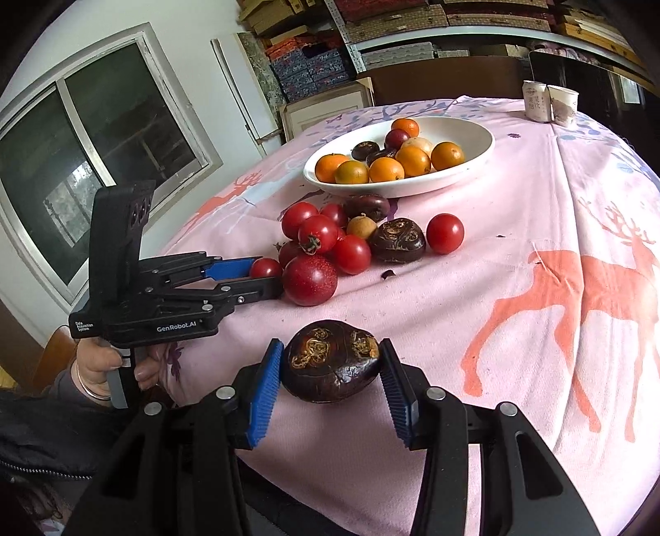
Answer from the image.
Question: How far from the camera would you say the point at (507, 324) is? Use a full sentence.
Answer: The range from the camera to the point at (507, 324) is 119 mm.

Question: Depth check: is the point at (513, 134) in front of the point at (233, 111) from the camera's point of view?
Answer: Yes

Question: Using depth, how far is the point at (417, 288) from the point at (513, 134)? Use a full sentence.
Answer: The straight-line distance between the point at (417, 288) and the point at (513, 134) is 380 mm.

Question: What distance separates the point at (191, 208) from the camera? Use a full sentence.
Answer: The point at (191, 208) lies at roughly 1174 mm from the camera.

Question: Tell me: the point at (355, 102) or the point at (355, 240), which is nearer the camera? Use a full sentence.
Answer: Of the two, the point at (355, 102) and the point at (355, 240), the one nearest the camera is the point at (355, 240).

Question: How long would a straight line from the point at (355, 102) to the point at (191, 208) be? Use a full sentence.
Answer: Going straight from the point at (355, 102) to the point at (191, 208) covers 1068 mm.

